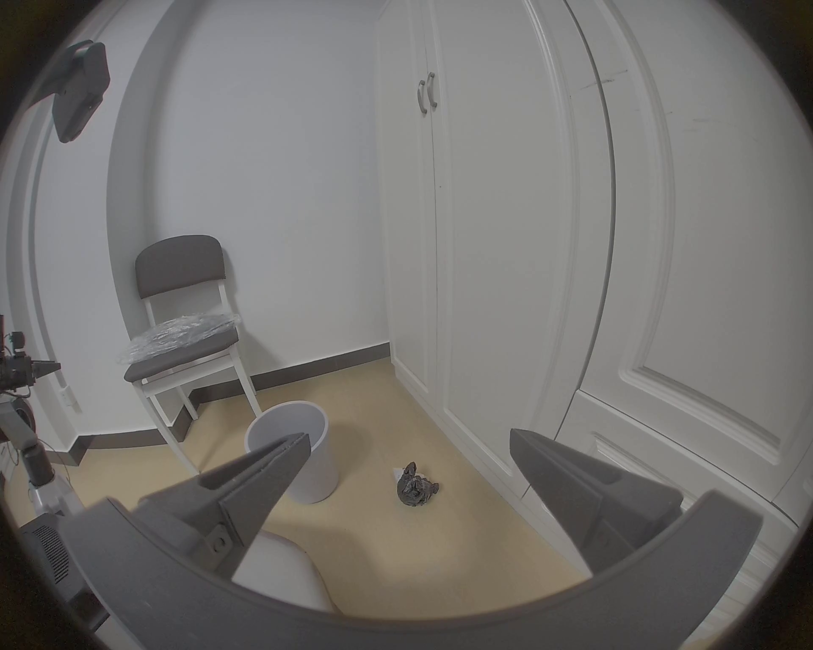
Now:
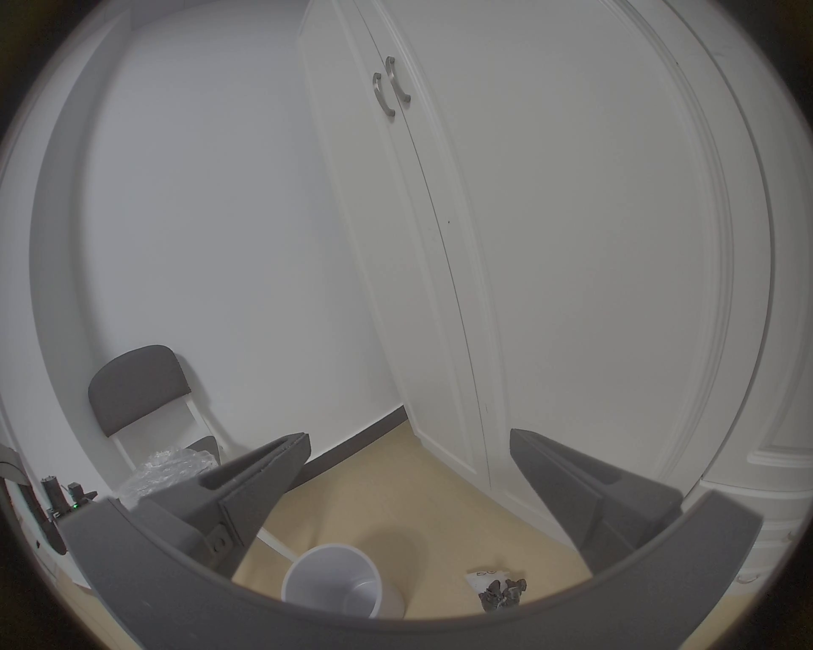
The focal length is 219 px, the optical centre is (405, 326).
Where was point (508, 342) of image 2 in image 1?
[458, 267]
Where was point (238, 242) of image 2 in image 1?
[294, 174]
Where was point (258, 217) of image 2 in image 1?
[314, 159]
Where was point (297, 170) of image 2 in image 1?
[353, 129]
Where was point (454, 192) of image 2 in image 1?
[446, 171]
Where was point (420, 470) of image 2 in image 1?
[387, 392]
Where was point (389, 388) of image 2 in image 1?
[382, 324]
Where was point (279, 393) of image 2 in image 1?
[294, 299]
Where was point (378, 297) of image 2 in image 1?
[391, 238]
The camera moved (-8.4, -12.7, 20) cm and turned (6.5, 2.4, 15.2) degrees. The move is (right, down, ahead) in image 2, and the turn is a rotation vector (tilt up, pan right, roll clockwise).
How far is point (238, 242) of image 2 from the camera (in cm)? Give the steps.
Match in image 1: (294, 174)
Lens distortion: too large to triangulate
Depth ~ 62.4 cm
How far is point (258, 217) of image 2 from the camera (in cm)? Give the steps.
Match in image 1: (314, 159)
Lens distortion: too large to triangulate
Depth ~ 64.8 cm
